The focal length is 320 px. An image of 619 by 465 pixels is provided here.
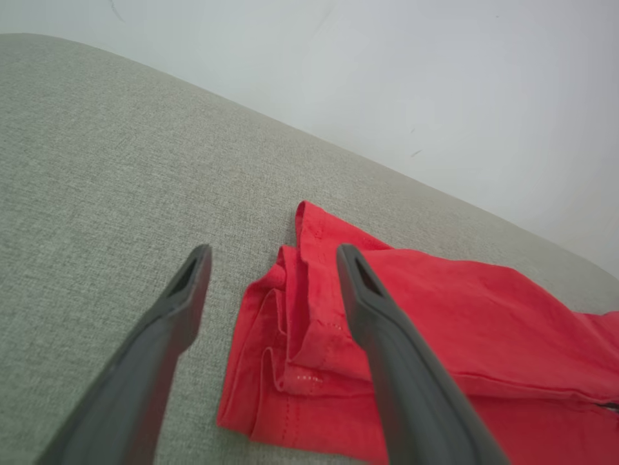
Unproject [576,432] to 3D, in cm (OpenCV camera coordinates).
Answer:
(14.5, 10.9, 18.3)

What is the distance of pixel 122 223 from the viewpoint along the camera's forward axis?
0.15m

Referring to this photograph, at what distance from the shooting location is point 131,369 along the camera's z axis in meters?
0.06

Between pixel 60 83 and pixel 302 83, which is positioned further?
pixel 302 83

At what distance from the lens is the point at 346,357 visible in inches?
4.99

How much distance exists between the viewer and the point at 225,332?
14.1cm

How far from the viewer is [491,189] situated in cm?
66.0

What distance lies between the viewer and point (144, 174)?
184 mm

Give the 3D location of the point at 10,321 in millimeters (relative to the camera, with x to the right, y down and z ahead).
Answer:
(-113, 34, 103)

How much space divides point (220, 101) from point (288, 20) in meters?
0.21

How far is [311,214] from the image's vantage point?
0.20 metres

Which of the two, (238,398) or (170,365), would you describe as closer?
(170,365)

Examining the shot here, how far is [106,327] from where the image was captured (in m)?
0.12

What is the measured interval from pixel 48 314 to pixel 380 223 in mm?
227

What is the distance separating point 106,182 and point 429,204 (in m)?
0.31

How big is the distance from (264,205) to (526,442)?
0.632ft

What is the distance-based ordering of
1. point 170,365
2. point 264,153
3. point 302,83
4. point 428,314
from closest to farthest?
1. point 170,365
2. point 428,314
3. point 264,153
4. point 302,83

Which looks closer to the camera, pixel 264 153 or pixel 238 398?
pixel 238 398

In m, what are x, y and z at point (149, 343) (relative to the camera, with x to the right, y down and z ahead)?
(-0.035, 0.025, 0.066)

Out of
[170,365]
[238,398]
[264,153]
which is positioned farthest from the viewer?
[264,153]

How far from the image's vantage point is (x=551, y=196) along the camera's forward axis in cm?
67.3

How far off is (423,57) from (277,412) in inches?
21.44

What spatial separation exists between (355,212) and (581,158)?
60.2 cm
